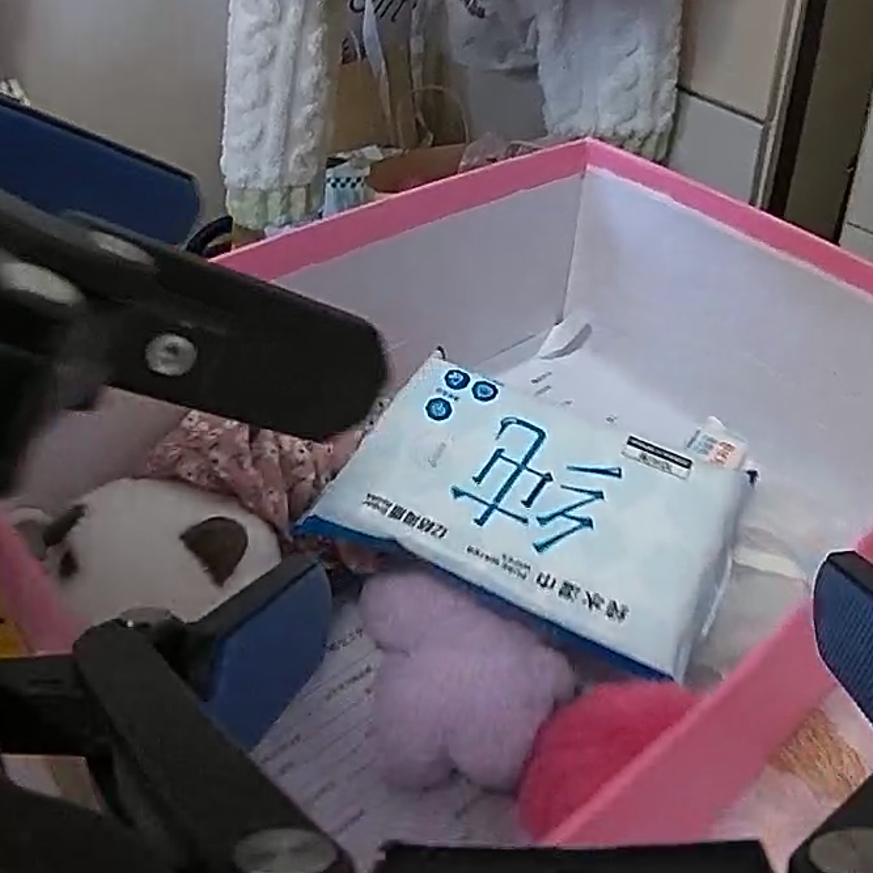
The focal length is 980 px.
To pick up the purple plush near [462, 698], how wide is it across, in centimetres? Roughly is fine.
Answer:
Around 6 cm.
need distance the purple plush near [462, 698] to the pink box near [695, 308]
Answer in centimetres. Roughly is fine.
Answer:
Around 20 cm.
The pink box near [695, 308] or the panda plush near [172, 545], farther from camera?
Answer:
The pink box.
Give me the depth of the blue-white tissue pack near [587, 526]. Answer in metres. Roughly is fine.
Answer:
Around 0.29 m.
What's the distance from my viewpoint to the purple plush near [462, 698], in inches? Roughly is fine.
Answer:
Around 10 in.
